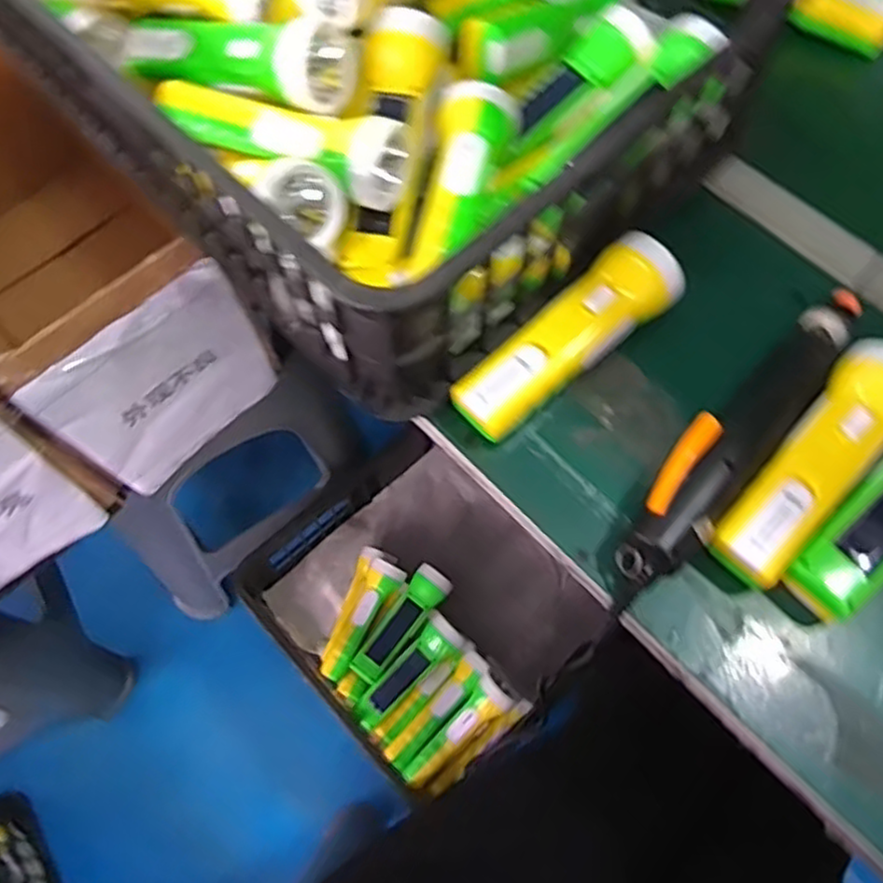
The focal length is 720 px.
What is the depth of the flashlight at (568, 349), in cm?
47.7
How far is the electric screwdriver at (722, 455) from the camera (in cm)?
45.2
